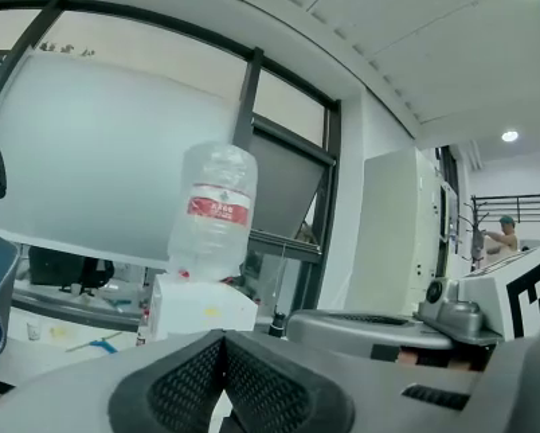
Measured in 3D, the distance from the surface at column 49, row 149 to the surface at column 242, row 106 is 1.30 m.
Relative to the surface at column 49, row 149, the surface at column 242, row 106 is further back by 0.65 m.
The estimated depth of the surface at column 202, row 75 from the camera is 1.29 m.
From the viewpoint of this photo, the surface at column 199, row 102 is 1.25 m away.
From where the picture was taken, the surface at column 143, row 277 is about 1.28 m away.
